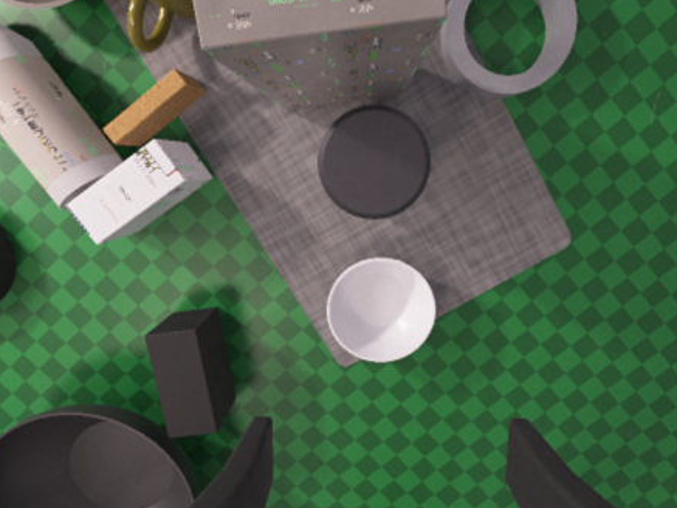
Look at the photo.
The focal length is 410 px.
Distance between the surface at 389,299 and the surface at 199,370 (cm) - 17.9 cm
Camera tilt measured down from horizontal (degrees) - 77°
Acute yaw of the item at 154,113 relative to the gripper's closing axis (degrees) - 38°
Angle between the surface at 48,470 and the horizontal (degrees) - 37°
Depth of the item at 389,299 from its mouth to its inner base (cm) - 3.1 cm
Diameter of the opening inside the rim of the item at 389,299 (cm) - 9.1 cm
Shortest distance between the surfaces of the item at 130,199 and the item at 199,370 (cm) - 8.4 cm
